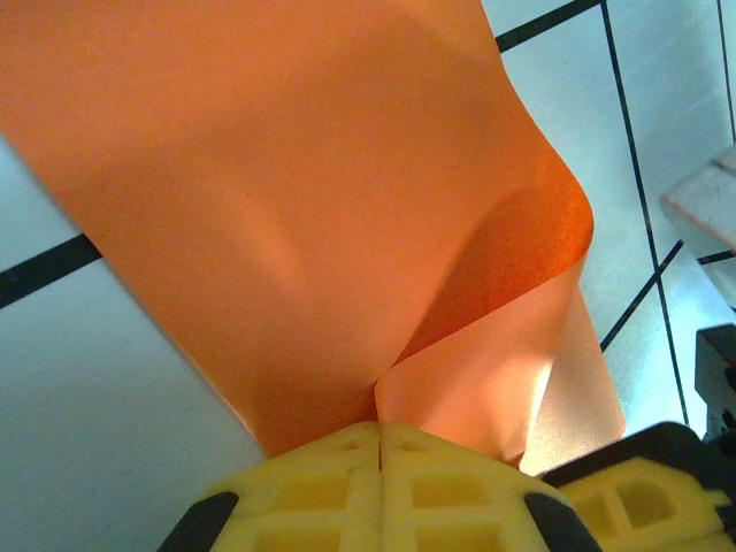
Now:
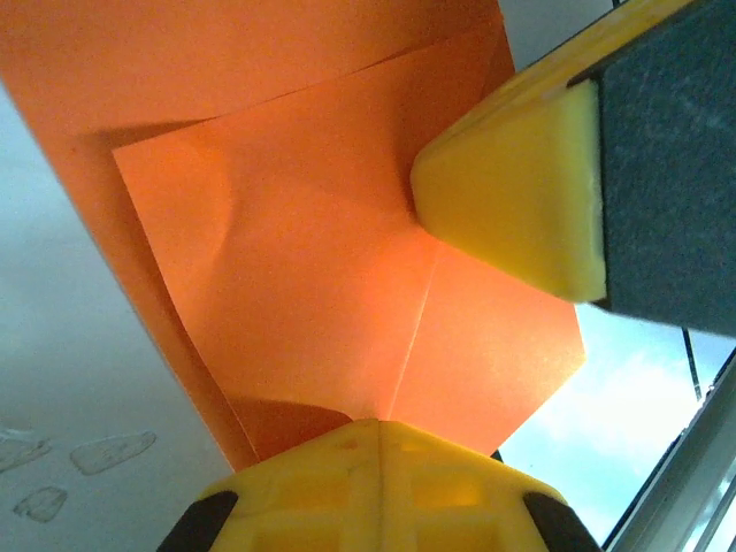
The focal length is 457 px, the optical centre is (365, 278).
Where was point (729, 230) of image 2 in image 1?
out of view
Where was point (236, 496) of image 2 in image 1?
on the gripper
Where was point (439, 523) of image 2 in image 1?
on the gripper
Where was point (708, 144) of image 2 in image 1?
out of view
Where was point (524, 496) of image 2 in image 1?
on the gripper
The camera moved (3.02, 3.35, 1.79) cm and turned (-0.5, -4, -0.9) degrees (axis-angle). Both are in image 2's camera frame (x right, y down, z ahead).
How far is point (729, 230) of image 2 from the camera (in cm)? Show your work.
Match in image 1: out of view, so can't triangulate
Estimated depth ≈ 6.2 cm
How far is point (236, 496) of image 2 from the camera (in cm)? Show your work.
Match in image 1: it moves with the camera, so can't triangulate
Estimated depth ≈ 6.3 cm
